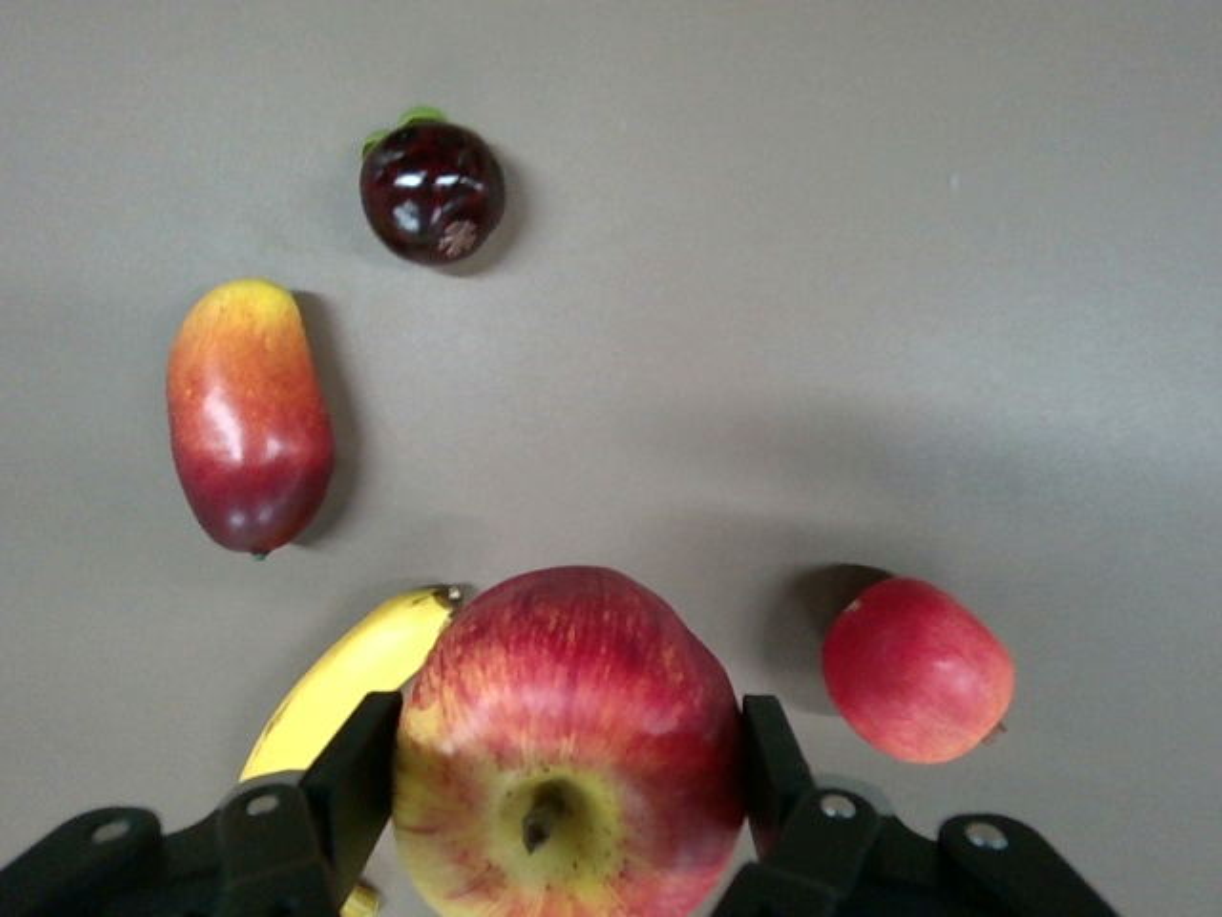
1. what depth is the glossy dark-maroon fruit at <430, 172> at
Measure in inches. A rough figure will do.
12 inches
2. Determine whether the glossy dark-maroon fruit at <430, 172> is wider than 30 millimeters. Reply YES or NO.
YES
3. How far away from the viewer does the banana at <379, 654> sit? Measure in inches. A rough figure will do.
13 inches
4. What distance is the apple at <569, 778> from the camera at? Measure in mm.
129 millimeters
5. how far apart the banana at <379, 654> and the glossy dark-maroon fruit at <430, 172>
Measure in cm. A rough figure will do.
21 centimeters
